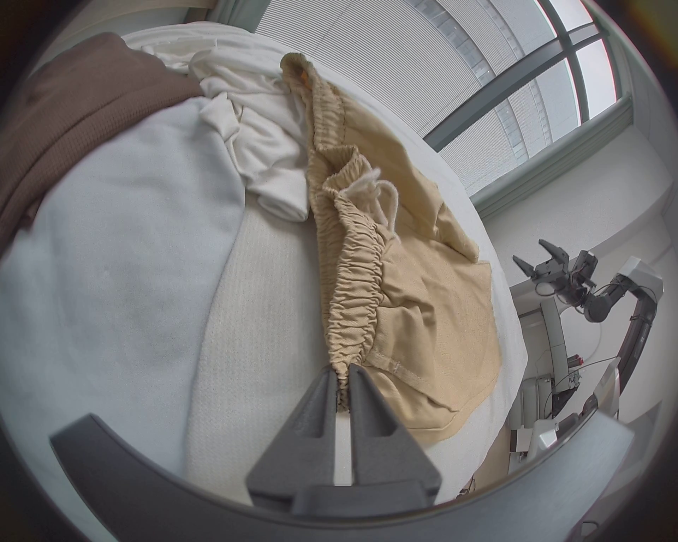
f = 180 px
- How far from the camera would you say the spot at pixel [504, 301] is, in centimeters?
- 51.4 cm
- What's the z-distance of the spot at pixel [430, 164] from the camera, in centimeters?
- 57.2 cm
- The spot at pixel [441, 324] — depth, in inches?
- 7.8 in
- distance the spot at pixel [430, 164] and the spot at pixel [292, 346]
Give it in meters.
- 0.737 m
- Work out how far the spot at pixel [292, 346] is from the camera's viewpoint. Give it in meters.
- 0.099 m
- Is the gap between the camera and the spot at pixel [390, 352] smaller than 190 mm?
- yes
